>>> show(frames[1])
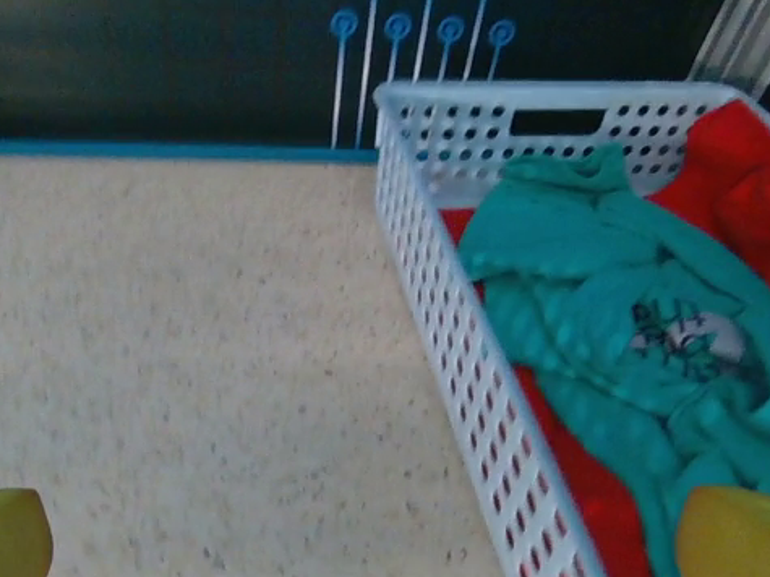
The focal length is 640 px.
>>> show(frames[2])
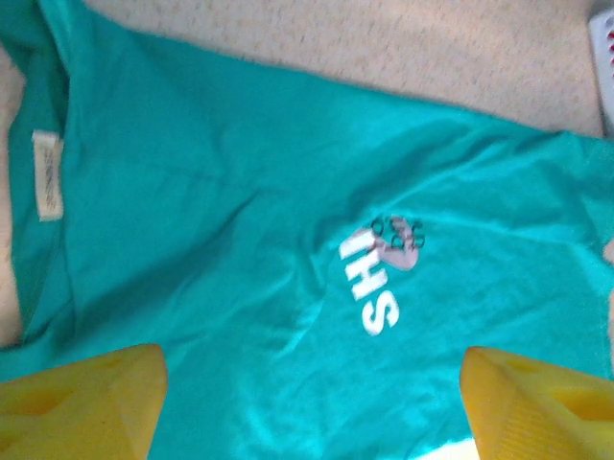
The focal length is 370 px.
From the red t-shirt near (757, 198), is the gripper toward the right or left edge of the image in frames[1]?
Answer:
Left.
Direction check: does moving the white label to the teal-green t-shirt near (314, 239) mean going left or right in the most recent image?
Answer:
Right.
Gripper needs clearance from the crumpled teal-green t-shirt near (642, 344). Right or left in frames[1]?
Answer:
Left.
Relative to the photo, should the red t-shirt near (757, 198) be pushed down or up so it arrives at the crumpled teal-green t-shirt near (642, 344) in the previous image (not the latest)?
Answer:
Down.
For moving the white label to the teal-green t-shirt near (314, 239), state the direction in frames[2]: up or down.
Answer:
Down.
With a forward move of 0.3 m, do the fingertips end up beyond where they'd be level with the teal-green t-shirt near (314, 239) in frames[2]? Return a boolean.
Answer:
True
